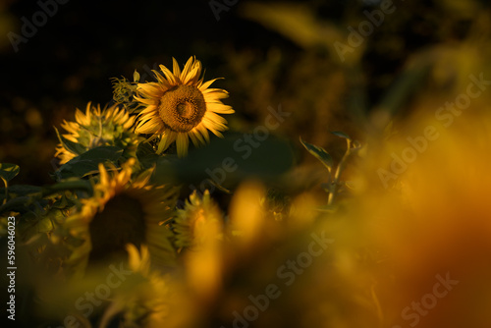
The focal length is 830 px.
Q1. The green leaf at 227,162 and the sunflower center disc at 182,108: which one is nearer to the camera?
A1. green leaf

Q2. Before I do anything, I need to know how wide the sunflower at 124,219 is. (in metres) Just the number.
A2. 0.175

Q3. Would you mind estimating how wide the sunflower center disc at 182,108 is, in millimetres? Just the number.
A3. 93

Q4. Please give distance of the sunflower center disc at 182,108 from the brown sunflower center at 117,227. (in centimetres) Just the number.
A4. 41.9

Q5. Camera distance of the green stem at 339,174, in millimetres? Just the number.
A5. 1437

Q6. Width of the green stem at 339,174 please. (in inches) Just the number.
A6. 0.4

